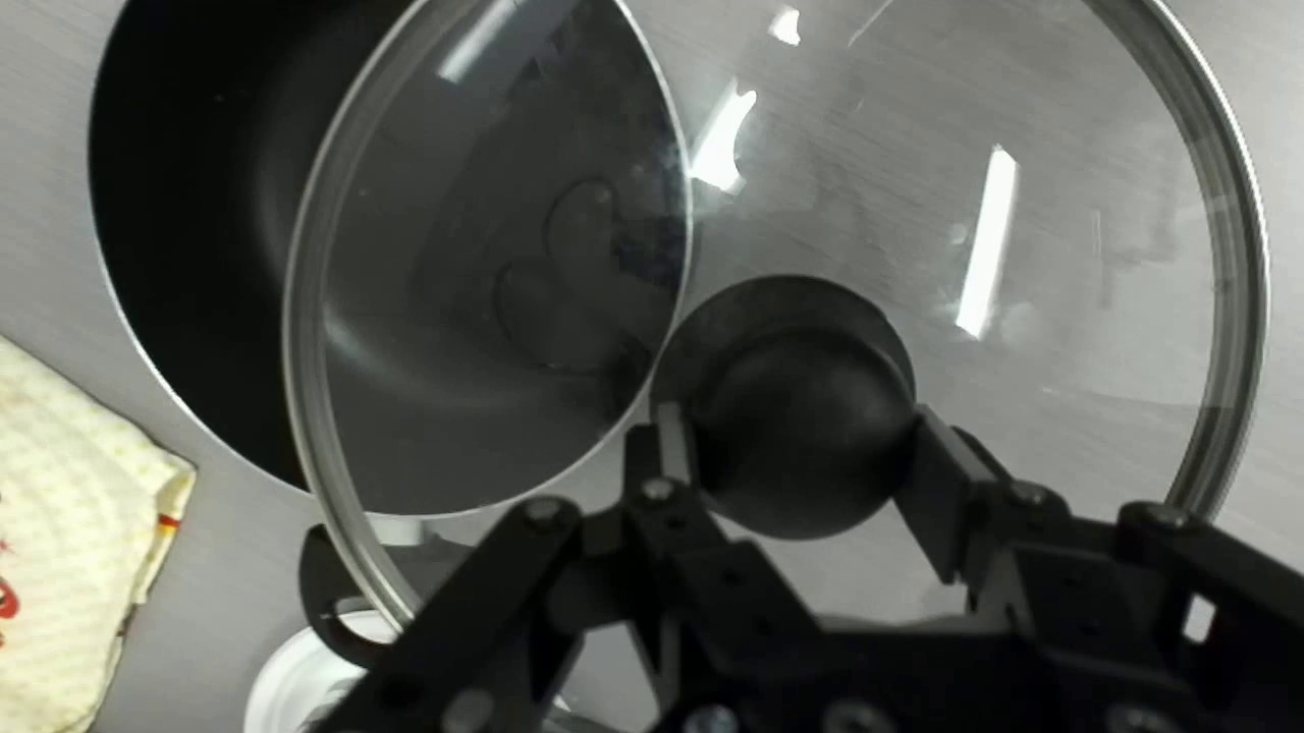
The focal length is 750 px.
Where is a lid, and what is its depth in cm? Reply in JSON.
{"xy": [599, 156], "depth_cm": 19.5}
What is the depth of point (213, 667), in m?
0.495
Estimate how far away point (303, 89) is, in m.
0.373
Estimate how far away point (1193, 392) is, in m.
0.356
